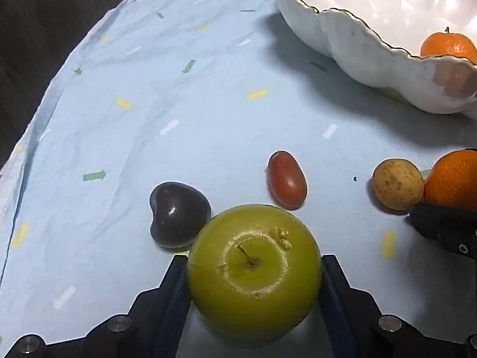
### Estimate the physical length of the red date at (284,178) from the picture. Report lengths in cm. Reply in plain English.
It's about 3.0 cm long.

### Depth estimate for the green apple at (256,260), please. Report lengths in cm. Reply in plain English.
9.8 cm from the camera.

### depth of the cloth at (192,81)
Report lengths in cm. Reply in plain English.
I'd say 22.0 cm.

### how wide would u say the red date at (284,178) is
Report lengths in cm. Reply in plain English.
Close to 1.8 cm.

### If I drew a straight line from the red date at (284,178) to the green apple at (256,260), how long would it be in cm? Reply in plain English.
Looks like 6.3 cm.

